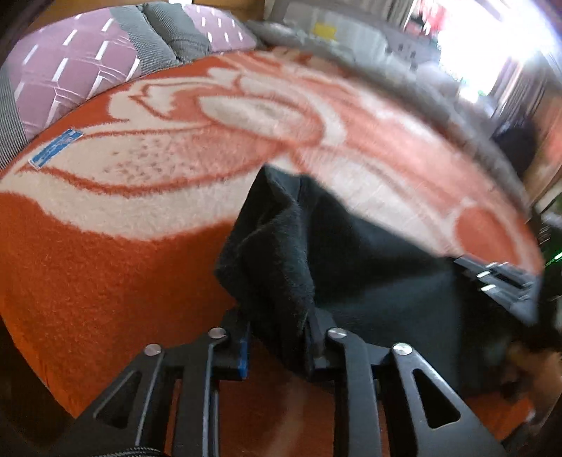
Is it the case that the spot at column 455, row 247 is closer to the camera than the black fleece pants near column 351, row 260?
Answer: no
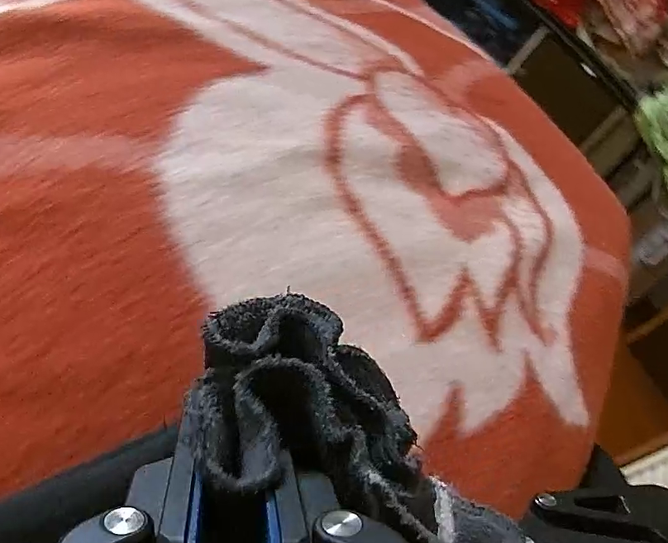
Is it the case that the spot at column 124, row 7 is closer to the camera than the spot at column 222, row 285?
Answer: no
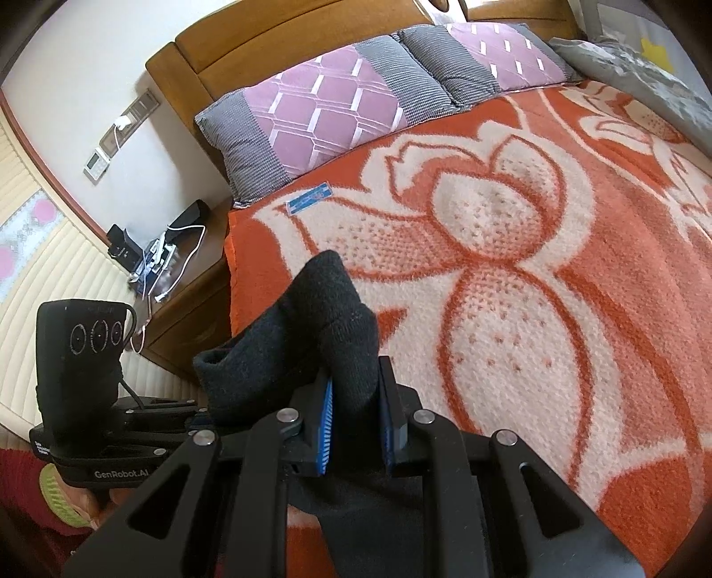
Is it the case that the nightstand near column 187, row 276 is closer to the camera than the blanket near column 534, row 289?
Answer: no
